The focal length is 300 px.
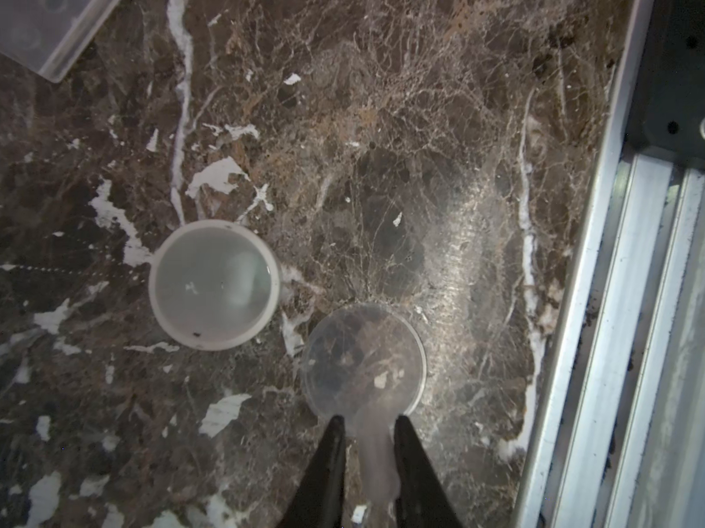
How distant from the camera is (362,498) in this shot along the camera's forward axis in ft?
0.492

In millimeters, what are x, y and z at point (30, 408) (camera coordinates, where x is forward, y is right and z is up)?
(148, -151, -64)

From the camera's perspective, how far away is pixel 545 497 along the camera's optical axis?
15.0 centimetres

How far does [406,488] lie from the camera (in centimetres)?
6.5

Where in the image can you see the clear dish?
[364, 361]

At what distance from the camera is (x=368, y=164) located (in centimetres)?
14.5

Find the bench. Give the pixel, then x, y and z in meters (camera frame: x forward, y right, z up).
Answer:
(413, 137), at (0.145, 0.031, 0.059)

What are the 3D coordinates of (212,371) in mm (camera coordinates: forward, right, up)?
(148, -67, -49)

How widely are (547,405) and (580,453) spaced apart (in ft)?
0.098

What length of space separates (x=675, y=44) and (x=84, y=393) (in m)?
0.325

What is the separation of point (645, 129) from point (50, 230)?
288 mm

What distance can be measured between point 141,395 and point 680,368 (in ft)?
0.898

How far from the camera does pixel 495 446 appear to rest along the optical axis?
150 millimetres

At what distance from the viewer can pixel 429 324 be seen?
148 millimetres

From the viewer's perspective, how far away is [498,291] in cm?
14.8

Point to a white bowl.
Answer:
[215, 283]

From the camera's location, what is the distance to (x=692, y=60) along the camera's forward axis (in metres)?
0.135
